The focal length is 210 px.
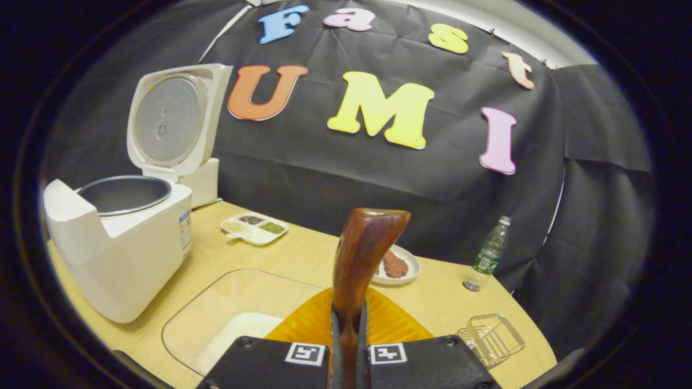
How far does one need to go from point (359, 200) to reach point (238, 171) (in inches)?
18.45

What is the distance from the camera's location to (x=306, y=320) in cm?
8.5

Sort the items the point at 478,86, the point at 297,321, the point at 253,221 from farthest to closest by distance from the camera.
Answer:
the point at 478,86
the point at 253,221
the point at 297,321

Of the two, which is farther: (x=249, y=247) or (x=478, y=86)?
(x=478, y=86)

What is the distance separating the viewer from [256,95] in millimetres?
663

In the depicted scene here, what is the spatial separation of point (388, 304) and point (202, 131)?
342 mm

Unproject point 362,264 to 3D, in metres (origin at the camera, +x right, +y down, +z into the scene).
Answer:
(0.007, 0.035, 0.086)

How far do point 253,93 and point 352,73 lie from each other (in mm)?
390

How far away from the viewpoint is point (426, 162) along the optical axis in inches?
26.62

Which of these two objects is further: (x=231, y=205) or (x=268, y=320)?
(x=231, y=205)

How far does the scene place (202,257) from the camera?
1.032 ft

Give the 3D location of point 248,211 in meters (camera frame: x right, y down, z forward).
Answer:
(-0.316, 0.060, 0.616)

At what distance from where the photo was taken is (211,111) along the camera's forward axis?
23.9 cm

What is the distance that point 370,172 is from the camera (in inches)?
27.26

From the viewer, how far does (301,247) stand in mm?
489

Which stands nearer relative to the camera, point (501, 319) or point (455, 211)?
point (501, 319)

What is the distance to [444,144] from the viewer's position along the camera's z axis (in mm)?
664

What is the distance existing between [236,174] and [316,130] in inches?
13.78

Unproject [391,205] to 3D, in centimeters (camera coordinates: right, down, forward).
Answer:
(15.7, 4.2, 69.9)

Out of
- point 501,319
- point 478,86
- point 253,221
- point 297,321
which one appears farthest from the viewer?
point 478,86

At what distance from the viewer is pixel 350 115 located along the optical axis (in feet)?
2.217

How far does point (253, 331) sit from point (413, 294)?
32.5 centimetres

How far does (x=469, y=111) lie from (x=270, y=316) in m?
0.915
